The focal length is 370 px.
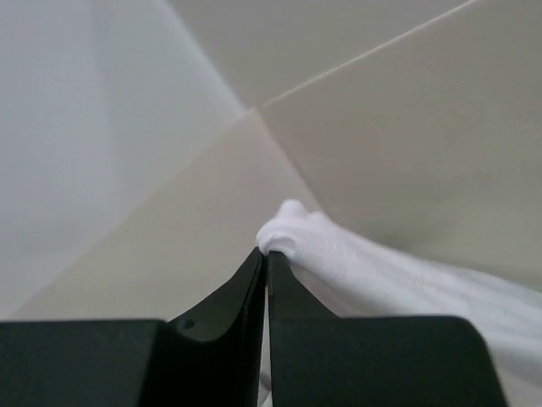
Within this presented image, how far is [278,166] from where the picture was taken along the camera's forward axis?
0.99 meters

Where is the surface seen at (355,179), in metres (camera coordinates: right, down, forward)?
(0.201, -0.056, 0.859)

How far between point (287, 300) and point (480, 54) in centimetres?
50.7

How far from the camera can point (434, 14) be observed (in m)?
0.48

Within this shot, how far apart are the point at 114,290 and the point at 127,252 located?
8.2 centimetres

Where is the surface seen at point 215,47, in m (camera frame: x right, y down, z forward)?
(-0.133, -0.372, 0.871)

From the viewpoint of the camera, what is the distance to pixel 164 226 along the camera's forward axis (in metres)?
0.83

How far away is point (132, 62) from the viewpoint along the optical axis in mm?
759

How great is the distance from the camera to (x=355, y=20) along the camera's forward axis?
22.47 inches

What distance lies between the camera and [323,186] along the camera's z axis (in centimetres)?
98.1

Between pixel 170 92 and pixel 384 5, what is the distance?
48.4 cm

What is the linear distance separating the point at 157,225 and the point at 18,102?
1.135 feet

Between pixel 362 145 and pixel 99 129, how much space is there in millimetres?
523

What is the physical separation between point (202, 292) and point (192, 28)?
638 millimetres

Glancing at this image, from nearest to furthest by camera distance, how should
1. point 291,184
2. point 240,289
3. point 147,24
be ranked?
point 240,289 → point 147,24 → point 291,184

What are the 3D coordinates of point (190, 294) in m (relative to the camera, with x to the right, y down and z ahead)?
(-0.191, 0.218, 0.874)

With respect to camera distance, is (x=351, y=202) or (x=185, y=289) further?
(x=351, y=202)

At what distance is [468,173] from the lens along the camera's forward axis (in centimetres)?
61.1

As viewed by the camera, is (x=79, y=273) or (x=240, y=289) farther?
(x=79, y=273)

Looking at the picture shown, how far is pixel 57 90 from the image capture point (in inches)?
26.08

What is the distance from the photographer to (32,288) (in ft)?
2.01

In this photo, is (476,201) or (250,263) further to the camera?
(476,201)

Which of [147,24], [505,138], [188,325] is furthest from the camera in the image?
[147,24]
